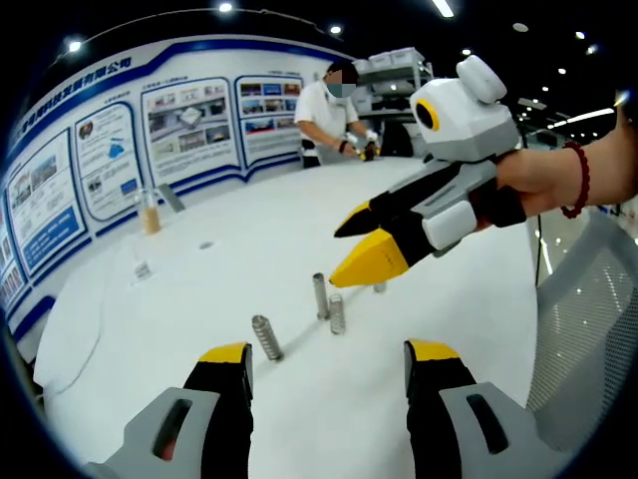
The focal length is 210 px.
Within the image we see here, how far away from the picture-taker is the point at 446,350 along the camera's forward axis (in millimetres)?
83

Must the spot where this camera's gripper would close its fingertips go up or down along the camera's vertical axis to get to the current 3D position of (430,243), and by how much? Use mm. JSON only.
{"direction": "up", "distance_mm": 59}

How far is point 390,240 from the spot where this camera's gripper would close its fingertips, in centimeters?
6.9

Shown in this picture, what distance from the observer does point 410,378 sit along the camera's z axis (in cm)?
7.6

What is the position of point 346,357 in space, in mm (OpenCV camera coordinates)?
(21, 107, 180)

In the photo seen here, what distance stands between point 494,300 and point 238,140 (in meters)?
2.415

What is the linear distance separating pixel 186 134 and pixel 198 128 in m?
0.137

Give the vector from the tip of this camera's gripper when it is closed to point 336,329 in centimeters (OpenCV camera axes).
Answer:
(0.9, 3.0, 9.2)

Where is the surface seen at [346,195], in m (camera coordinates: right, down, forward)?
(0.072, -0.160, 0.667)

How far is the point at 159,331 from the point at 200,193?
2053mm

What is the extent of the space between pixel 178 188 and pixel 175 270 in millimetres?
1831

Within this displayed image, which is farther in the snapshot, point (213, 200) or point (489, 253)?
point (213, 200)

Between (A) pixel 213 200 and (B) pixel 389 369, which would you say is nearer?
(B) pixel 389 369

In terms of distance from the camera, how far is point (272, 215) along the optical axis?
568 mm

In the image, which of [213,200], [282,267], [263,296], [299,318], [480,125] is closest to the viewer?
[480,125]

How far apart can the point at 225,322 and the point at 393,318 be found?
20.1cm

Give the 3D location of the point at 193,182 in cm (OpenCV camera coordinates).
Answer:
(-130.6, -62.7, 176.6)

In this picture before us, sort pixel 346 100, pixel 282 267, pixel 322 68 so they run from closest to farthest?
pixel 282 267
pixel 346 100
pixel 322 68

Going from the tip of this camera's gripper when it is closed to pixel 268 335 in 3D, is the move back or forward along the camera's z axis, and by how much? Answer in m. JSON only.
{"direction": "forward", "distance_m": 0.052}

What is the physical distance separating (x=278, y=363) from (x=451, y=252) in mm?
304

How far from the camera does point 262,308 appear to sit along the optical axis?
0.252 m

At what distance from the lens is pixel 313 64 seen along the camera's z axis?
217.2 cm

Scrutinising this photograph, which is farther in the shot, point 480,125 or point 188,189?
point 188,189

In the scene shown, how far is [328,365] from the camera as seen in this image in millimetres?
174

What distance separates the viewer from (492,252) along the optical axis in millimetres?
287

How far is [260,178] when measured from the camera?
2.311 m

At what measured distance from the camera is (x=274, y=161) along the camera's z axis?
2.363 m
